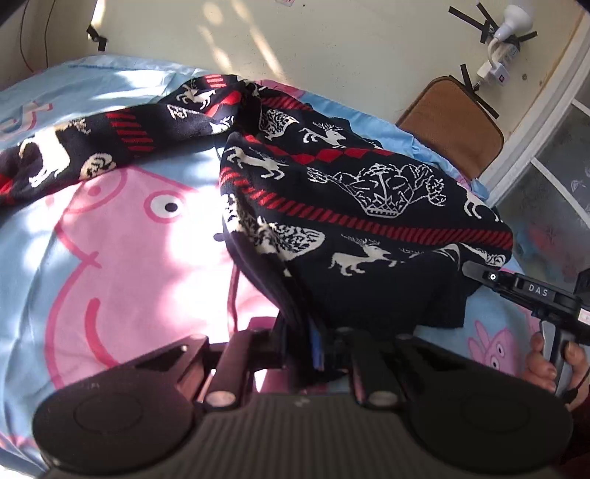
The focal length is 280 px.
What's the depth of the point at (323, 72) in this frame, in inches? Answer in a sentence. The estimated depth of the point at (323, 72) from the camera is 18.7 in.
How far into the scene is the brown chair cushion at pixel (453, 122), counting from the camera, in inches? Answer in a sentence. Seen from the camera, the brown chair cushion at pixel (453, 122) lies at a depth of 21.9 in.
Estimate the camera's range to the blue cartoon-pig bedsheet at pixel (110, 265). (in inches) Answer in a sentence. From the lens, the blue cartoon-pig bedsheet at pixel (110, 265) is about 5.1 in away.
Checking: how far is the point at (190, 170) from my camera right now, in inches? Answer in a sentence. Looking through the camera, the point at (190, 170) is about 8.4 in away.
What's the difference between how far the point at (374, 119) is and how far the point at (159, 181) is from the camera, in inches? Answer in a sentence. With the point at (159, 181) set to zero depth, the point at (374, 119) sits at 14.7 in.
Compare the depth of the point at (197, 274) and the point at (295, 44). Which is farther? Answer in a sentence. From the camera's viewpoint, the farther of the point at (197, 274) and the point at (295, 44) is the point at (295, 44).
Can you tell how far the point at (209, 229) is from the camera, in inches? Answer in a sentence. The camera depth at the point at (209, 229) is 7.2 in.
